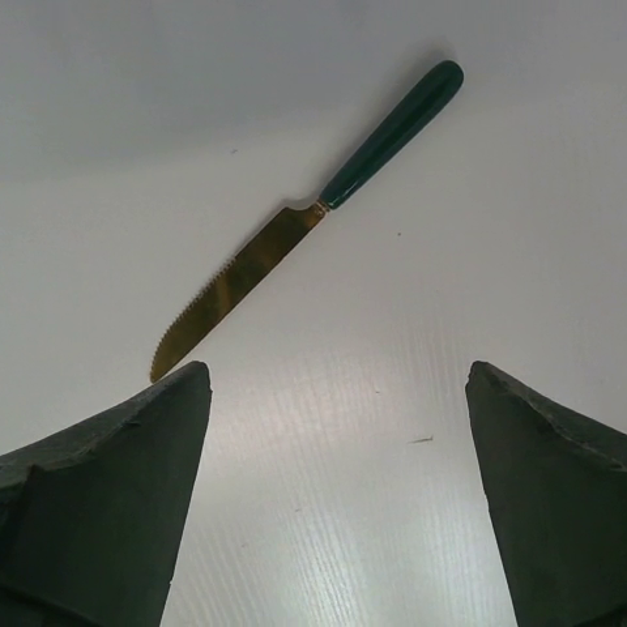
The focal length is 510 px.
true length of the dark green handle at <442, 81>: 8.2 centimetres
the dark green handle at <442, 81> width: 1.3 centimetres
